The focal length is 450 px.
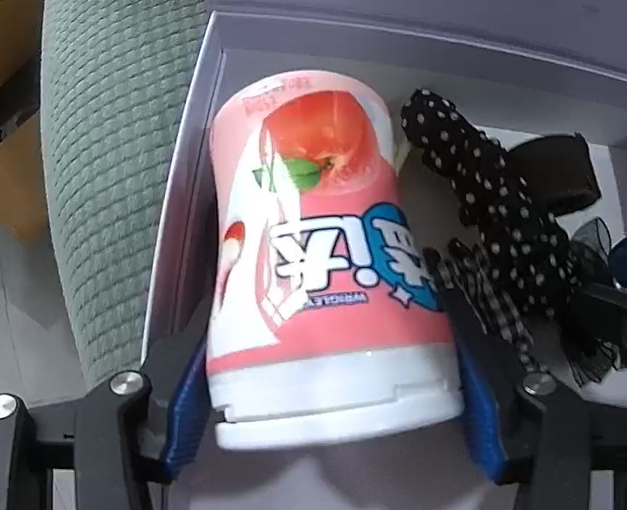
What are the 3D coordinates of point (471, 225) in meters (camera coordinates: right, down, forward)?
(0.058, -0.010, 0.159)

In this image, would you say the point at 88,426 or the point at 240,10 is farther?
the point at 240,10

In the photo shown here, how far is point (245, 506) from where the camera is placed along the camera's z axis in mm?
142

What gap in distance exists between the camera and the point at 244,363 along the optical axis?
84 mm

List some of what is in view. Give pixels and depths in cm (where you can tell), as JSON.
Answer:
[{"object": "open white box", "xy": [182, 206], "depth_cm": 13.3}, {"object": "green quilted cushion", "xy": [102, 111]}, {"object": "pink canister", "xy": [328, 264], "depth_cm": 8.7}]

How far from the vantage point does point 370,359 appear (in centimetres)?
8.0

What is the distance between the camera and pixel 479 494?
5.90 inches

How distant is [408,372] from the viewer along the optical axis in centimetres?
8.2

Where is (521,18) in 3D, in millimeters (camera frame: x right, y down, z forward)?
(72, -79, 127)

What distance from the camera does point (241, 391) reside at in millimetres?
83

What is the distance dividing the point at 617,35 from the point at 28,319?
0.721m

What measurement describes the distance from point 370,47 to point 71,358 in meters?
0.608

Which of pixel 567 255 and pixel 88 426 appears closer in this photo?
pixel 88 426

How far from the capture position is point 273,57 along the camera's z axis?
0.151 metres

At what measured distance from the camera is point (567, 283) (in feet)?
0.446

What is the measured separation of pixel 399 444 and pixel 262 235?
0.336 ft

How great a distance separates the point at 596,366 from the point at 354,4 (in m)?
0.155
